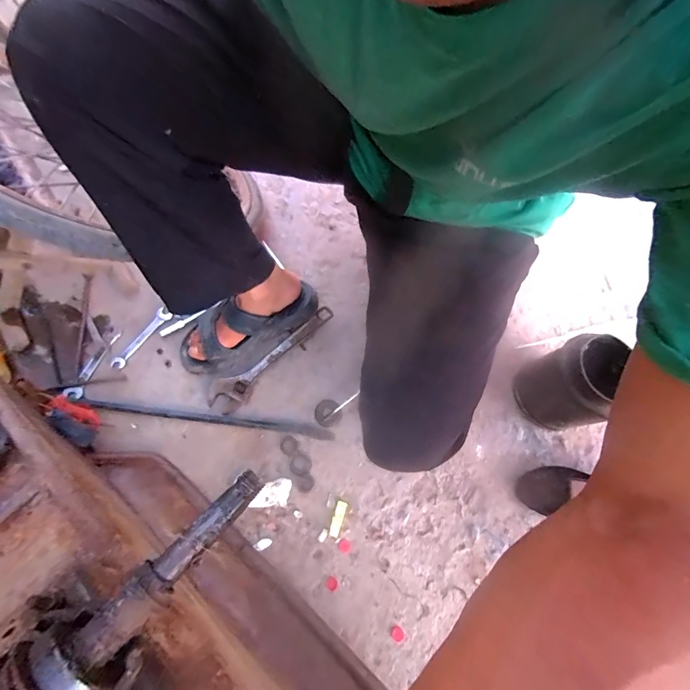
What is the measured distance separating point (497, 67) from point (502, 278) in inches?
13.46

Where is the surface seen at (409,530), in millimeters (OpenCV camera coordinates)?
(110, 320, 616)

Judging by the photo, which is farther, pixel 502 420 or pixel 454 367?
pixel 502 420

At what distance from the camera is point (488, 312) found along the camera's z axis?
0.484 metres

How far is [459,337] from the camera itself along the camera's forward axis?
1.605 ft

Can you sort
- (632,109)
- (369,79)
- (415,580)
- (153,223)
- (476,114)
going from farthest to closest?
(415,580)
(153,223)
(369,79)
(476,114)
(632,109)

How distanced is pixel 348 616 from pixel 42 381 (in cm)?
69.5

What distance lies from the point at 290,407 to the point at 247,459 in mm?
119

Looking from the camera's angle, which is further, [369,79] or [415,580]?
[415,580]

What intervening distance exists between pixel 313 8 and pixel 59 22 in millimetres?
252

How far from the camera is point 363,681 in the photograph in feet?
1.574

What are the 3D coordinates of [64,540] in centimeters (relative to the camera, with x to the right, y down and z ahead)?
(-28.7, 20.0, 36.6)

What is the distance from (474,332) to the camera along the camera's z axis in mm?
487

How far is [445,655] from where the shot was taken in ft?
0.672

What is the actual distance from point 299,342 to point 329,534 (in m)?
0.349

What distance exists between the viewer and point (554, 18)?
150 millimetres

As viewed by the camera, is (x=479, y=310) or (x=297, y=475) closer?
(x=479, y=310)

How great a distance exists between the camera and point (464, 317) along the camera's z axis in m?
0.491

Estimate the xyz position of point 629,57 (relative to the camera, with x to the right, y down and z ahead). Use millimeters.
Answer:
(114, -116, 144)

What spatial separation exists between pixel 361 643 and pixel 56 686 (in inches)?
19.55

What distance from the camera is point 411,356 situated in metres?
0.503

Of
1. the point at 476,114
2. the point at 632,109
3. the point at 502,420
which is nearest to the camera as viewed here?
the point at 632,109

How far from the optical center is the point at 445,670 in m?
0.196
